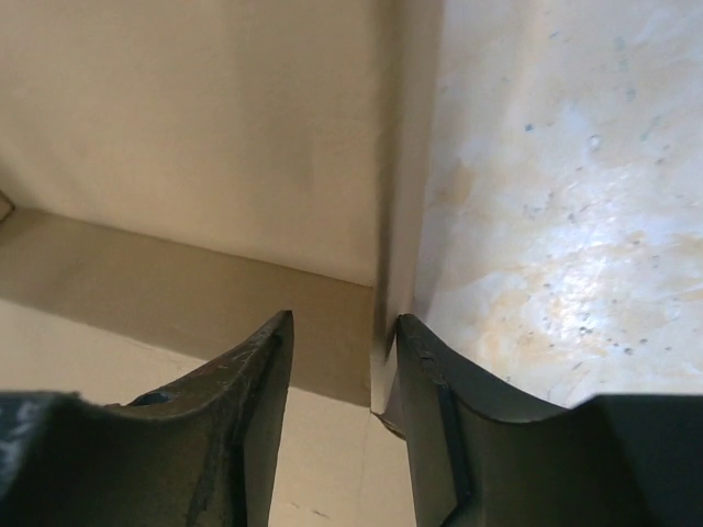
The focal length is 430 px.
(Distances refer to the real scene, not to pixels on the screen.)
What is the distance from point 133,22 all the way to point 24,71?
0.073 metres

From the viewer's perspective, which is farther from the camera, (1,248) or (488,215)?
(1,248)

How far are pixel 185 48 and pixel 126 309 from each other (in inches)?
5.06

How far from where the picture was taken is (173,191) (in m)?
0.215

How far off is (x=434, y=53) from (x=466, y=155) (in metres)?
0.044

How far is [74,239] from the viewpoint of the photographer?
0.249 meters

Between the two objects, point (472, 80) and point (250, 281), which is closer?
point (472, 80)

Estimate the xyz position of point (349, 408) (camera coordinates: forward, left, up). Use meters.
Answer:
(0.183, 0.001, -0.060)

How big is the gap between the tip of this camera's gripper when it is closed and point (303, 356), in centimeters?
5.3

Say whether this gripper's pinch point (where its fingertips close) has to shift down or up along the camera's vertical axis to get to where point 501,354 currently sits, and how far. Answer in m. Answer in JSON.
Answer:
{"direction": "down", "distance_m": 0.022}

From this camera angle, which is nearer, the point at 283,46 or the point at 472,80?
the point at 283,46

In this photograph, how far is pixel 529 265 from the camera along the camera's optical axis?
7.60 inches

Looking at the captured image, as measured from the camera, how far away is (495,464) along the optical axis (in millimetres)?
53

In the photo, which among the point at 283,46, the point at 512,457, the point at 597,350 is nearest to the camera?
the point at 512,457

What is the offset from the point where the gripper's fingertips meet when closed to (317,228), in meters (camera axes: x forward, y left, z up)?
(0.053, 0.012, 0.038)

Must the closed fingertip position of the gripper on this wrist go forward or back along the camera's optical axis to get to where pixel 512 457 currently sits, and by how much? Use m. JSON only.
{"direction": "back", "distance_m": 0.099}

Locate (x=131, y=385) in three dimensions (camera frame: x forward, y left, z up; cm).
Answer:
(21.4, 11.0, -6.0)

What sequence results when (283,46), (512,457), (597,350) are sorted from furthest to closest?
(597,350)
(283,46)
(512,457)

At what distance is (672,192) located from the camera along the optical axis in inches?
6.69

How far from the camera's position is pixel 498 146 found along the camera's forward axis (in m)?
0.183

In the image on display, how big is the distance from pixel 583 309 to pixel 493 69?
4.38 inches

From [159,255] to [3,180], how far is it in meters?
0.114

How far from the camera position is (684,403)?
3.4 cm

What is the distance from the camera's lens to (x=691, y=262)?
175 millimetres

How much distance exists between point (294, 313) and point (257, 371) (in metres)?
0.115

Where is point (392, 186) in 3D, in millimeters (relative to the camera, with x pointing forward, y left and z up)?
(180, -17, 34)

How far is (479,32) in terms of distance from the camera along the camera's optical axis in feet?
0.568
